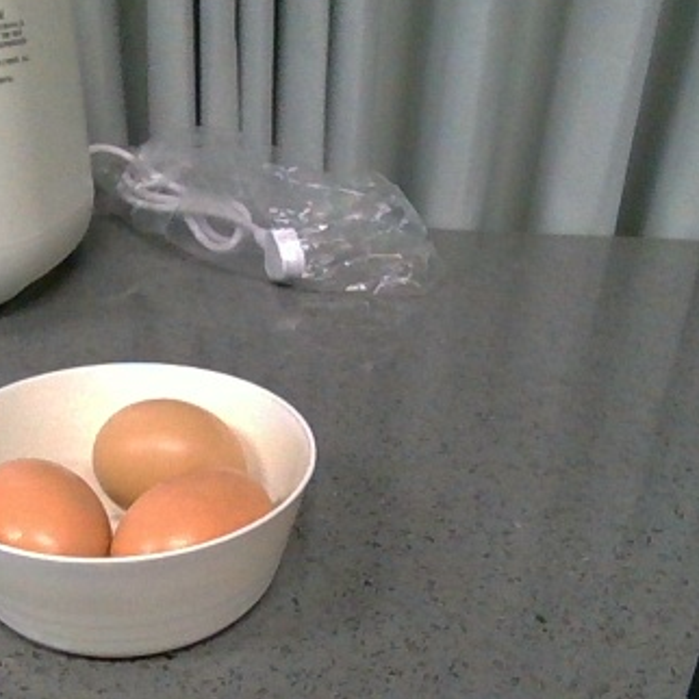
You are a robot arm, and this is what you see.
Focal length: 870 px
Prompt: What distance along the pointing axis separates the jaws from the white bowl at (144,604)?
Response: approximately 0.105 m

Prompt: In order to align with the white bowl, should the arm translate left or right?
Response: left

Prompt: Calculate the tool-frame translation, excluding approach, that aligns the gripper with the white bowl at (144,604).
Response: left by 0.037 m / down by 0.077 m

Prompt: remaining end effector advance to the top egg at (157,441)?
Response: approximately 0.172 m

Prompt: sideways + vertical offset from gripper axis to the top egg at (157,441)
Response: left by 0.040 m / down by 0.064 m

